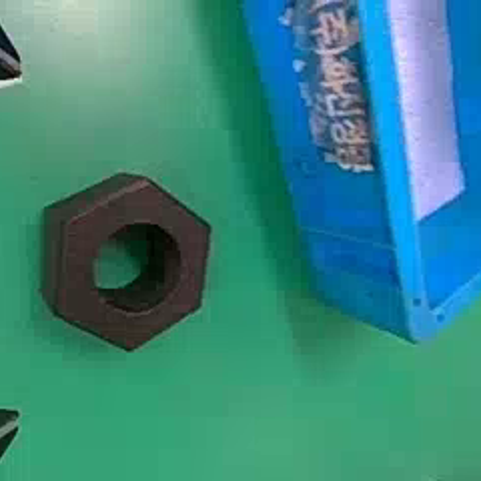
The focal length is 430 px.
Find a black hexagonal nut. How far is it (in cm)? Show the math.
Position in the image: (125, 315)
Endpoints: (47, 260), (206, 264)
Size in the image = √((206 - 47)² + (264 - 260)²) = 159 px
True size ≈ 8.7 cm
Distance = focal length · true size / size in the image = 430 · 8.7 / 159 = 23.5 cm
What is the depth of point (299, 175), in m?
0.323
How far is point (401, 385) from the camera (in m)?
0.474
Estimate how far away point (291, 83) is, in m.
0.298
